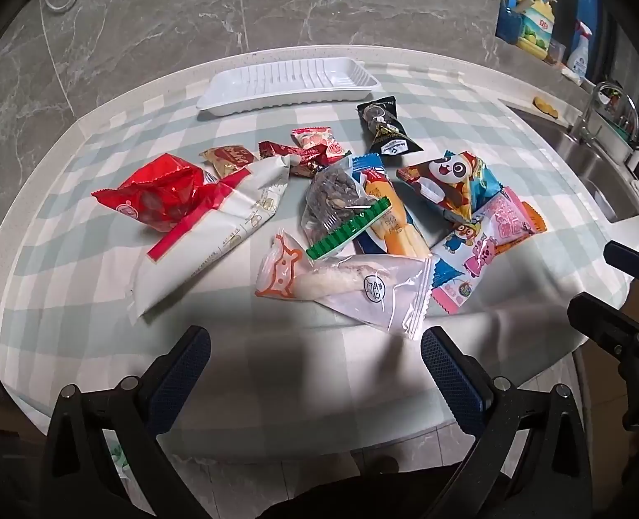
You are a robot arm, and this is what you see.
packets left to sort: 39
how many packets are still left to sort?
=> 39 packets
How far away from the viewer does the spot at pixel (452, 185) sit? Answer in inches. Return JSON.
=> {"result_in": 6.7}
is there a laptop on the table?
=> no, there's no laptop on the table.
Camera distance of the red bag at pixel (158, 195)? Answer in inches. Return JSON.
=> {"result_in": 5.4}
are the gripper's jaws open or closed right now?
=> the gripper is open.
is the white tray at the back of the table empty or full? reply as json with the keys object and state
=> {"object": "white tray", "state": "empty"}
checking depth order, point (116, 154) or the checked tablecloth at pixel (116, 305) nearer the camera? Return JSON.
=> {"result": "checked tablecloth at pixel (116, 305)"}
